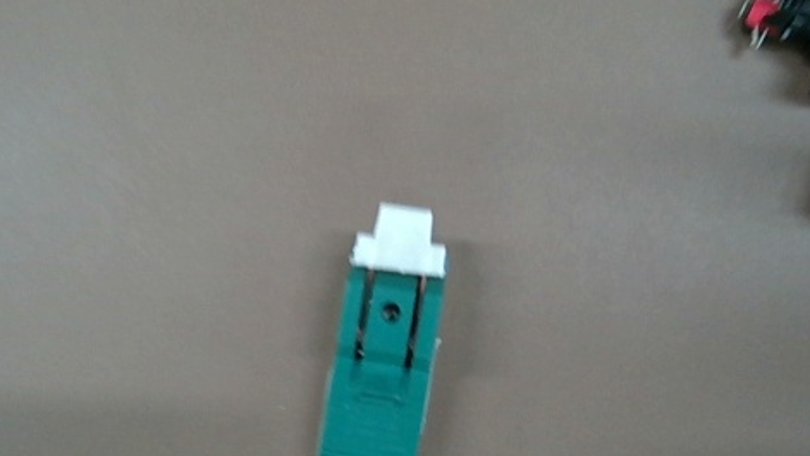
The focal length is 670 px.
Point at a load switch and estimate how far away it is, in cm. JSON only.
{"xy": [389, 375], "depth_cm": 29.4}
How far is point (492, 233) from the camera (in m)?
0.329
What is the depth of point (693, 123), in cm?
32.8
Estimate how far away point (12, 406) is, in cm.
33.0
